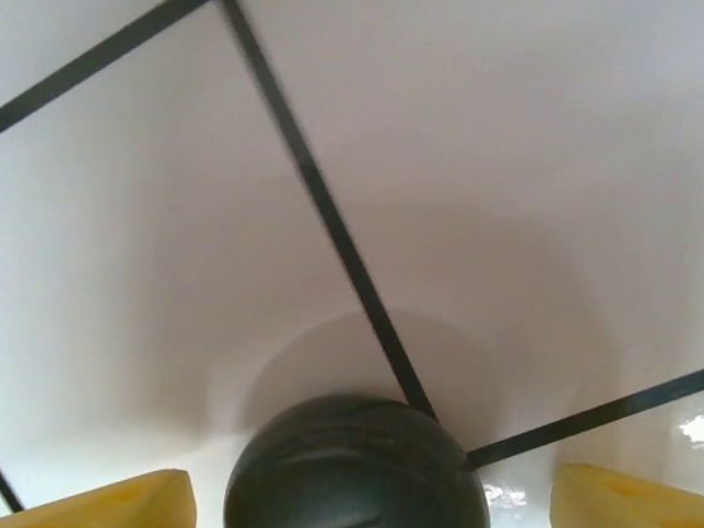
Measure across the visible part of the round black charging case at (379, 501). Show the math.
Real size: about 4.7 cm
Endpoints: (226, 501), (485, 501)
Size in the image = 485 - 226 = 259 px
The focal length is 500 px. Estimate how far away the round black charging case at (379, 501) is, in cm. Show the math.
Distance from the camera = focal length * real size / size in the image = 500 * 4.7 / 259 = 9.1 cm
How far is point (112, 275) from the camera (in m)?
0.101
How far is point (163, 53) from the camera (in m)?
0.090
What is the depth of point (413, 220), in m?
0.090
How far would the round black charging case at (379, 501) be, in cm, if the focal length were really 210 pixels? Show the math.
Distance from the camera = focal length * real size / size in the image = 210 * 4.7 / 259 = 3.8 cm
